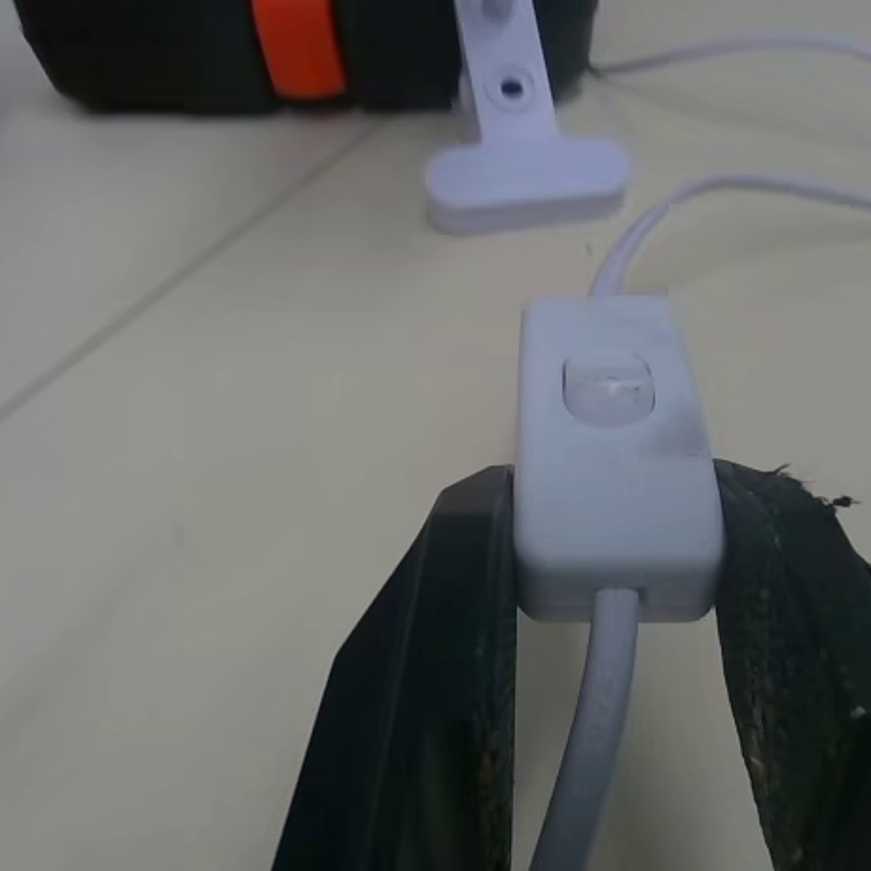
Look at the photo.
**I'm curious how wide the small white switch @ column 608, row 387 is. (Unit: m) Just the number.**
0.012

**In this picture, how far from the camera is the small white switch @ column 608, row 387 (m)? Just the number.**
0.096

